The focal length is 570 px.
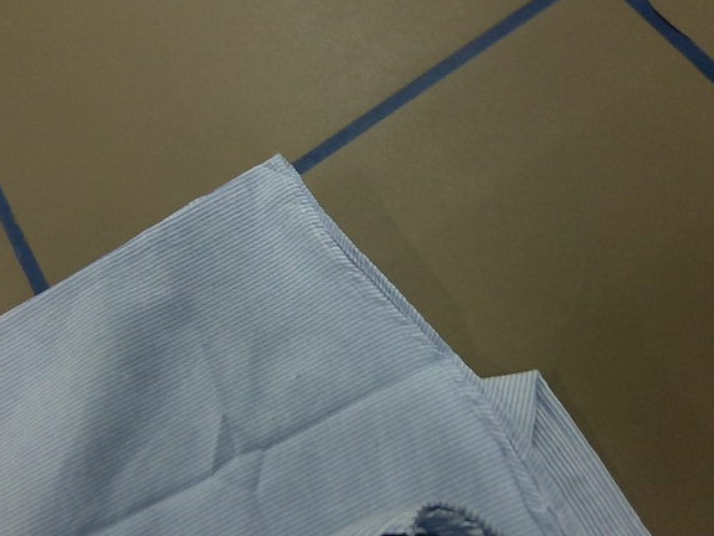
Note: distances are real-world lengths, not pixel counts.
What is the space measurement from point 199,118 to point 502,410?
25.0 cm

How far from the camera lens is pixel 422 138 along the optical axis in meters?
0.33

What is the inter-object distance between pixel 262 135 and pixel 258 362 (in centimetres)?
14.1

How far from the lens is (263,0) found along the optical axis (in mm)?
379

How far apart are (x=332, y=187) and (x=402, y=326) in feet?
0.31

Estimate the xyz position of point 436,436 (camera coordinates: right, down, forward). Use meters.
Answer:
(0.038, 0.080, 0.273)

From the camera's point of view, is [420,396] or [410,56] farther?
[410,56]

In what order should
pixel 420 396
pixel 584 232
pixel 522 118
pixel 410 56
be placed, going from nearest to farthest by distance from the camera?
pixel 420 396, pixel 584 232, pixel 522 118, pixel 410 56

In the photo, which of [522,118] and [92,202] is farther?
[92,202]

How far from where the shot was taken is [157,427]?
0.991ft

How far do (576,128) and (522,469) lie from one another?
7.31 inches

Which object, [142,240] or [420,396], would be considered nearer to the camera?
[420,396]

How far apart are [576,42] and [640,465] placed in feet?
0.77

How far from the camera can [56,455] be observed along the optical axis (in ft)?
1.02

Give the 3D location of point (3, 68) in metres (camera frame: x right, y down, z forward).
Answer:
(-0.249, -0.140, 0.402)

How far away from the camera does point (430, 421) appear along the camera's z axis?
0.28 meters

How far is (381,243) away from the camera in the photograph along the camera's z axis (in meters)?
0.32

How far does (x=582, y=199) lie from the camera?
0.31 m

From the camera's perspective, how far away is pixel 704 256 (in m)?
0.29

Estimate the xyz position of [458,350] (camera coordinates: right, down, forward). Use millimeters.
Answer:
(53, 43, 299)

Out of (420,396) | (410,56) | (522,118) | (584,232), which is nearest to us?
(420,396)

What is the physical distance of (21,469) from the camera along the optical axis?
0.31 m

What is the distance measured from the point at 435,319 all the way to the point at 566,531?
11.5 centimetres
